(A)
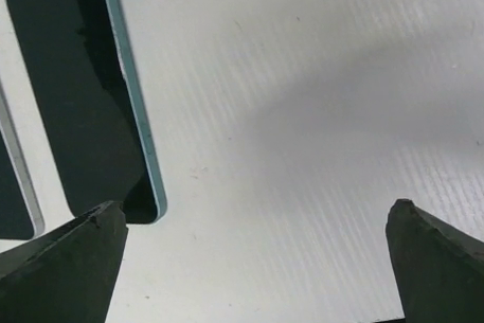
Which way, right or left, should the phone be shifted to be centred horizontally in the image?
right

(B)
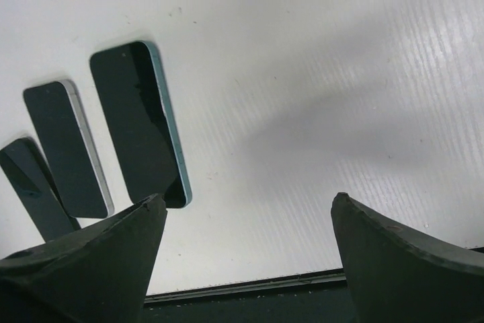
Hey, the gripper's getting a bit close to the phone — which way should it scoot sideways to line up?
left

